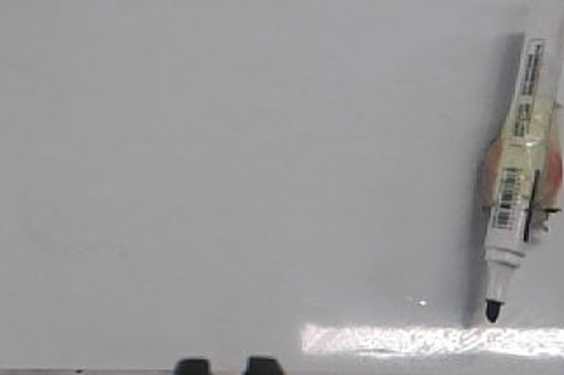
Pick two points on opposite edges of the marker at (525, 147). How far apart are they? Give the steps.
Real span ≈ 2.5 cm
Endpoints: (492, 145), (558, 150)
Span in pixels = sqrt((558 - 492)^2 + (150 - 145)^2) = 66 px
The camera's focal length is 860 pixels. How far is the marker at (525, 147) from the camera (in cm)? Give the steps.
Depth = focal length * real span / span in pixels = 860 * 2.5 / 66 = 32.6 cm
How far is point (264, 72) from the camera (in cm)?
35.6
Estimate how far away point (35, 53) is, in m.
0.36
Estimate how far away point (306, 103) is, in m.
0.35
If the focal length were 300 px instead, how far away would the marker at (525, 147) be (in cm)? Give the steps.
Depth = focal length * real span / span in pixels = 300 * 2.5 / 66 = 11.4 cm
